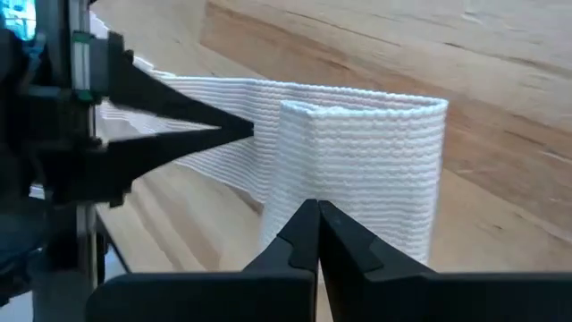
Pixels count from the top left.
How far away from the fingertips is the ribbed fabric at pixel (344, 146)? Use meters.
~0.028 m

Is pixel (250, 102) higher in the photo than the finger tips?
yes

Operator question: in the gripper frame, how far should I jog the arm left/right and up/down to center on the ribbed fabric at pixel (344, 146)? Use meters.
right: 0.011 m / up: 0.022 m

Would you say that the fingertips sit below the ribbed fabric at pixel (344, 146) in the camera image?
yes

